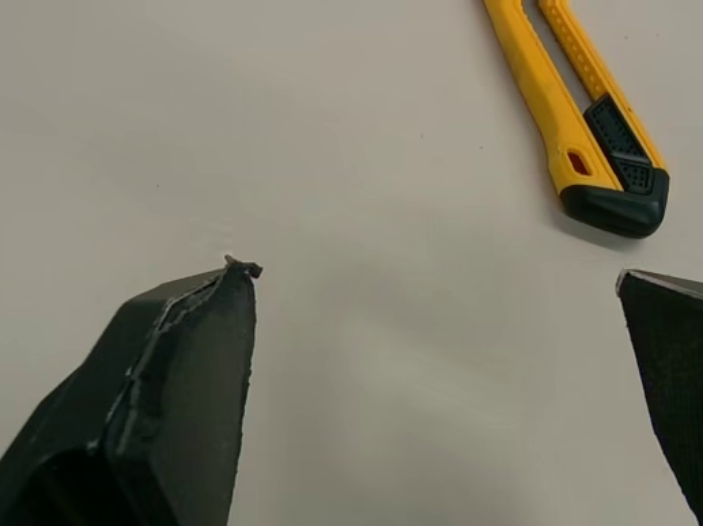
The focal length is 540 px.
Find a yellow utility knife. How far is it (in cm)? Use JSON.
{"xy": [607, 170], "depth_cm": 16.5}
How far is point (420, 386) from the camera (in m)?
0.14
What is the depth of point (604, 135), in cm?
17.1
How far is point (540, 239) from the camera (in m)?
0.17
